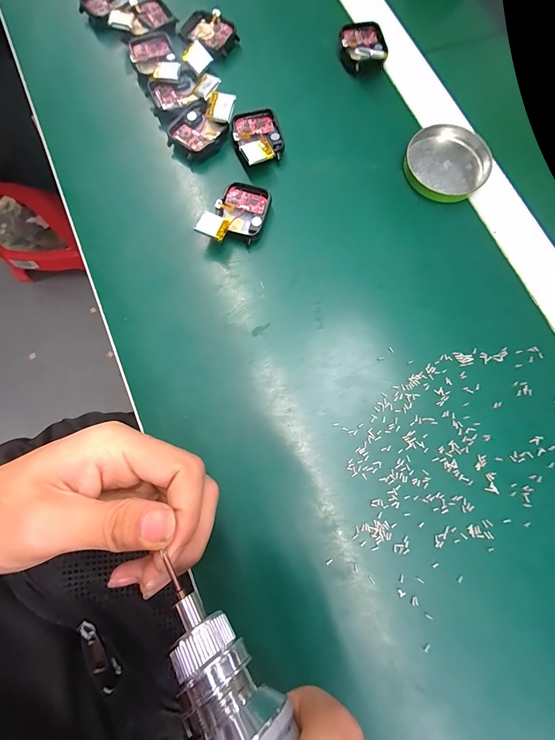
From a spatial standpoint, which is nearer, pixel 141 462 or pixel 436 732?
pixel 141 462

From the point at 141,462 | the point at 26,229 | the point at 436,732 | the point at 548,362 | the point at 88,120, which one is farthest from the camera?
the point at 26,229

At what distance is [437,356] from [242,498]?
0.548ft

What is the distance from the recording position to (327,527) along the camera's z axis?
20.4 centimetres

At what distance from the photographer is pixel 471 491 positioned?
0.685ft

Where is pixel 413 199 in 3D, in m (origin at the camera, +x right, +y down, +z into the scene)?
(0.112, -0.140, 0.263)

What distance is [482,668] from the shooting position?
0.622ft

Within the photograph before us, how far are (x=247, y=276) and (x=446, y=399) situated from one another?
168mm

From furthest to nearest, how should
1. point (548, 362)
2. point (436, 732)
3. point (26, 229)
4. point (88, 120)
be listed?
1. point (26, 229)
2. point (88, 120)
3. point (548, 362)
4. point (436, 732)

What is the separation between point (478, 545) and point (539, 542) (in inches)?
1.59

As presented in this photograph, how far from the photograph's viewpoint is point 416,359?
0.228m

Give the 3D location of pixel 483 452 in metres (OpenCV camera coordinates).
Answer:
(0.138, 0.055, 0.215)

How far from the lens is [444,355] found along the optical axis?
229 millimetres

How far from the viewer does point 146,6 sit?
0.945 feet

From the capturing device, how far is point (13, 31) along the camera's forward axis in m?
0.300

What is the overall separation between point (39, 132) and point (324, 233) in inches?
10.20

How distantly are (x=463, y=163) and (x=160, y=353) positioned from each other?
0.290 m

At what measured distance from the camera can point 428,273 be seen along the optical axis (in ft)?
0.805

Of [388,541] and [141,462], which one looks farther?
[388,541]

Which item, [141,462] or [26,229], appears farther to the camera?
[26,229]

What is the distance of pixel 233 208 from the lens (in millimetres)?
246

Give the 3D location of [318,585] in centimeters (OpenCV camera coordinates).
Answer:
(2.5, 13.2, 19.6)

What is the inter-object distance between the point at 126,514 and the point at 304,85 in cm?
35.8
